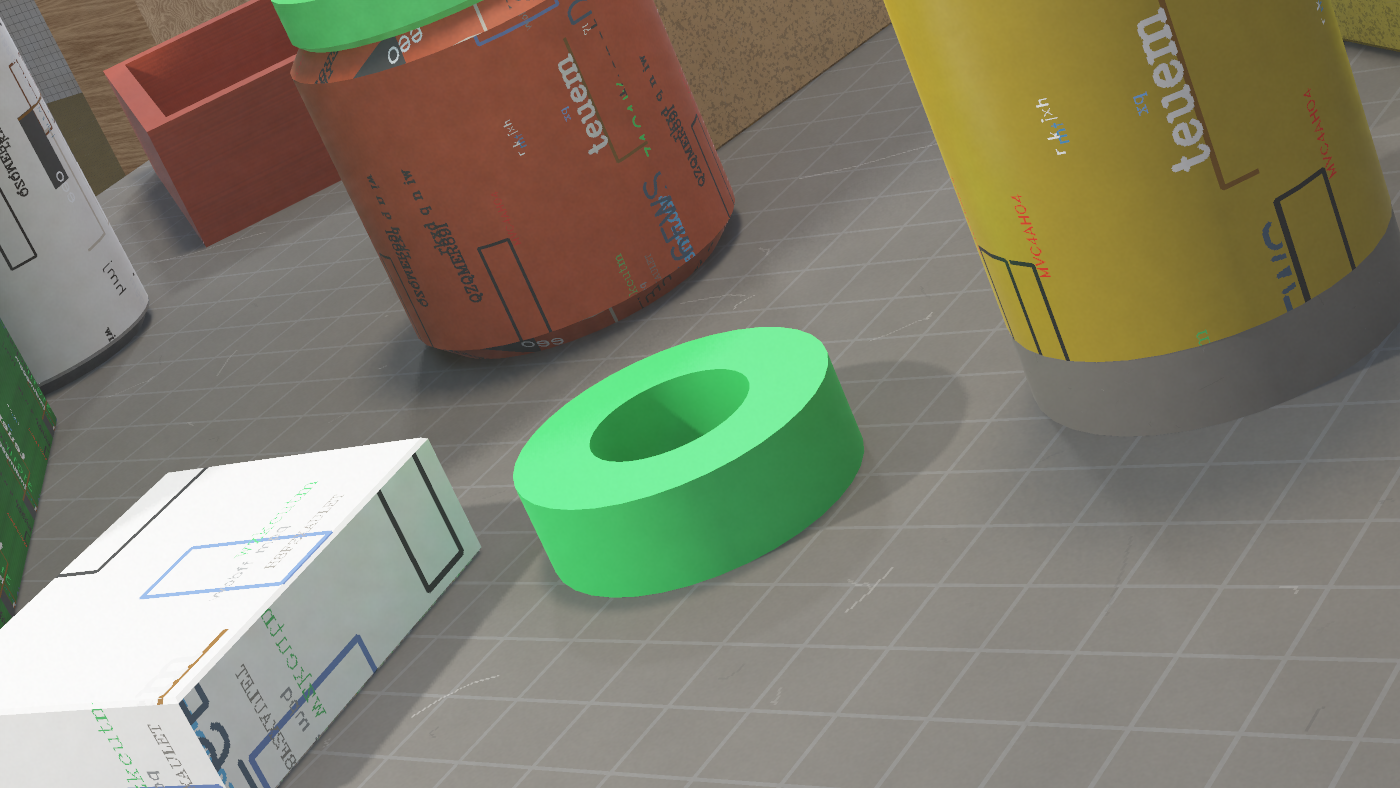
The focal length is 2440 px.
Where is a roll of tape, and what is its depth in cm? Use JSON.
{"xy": [698, 483], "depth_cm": 42.4}
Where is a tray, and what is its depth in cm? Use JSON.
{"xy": [231, 131], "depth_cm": 74.6}
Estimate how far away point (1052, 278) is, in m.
0.41
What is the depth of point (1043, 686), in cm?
36.0
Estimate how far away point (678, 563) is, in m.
0.43
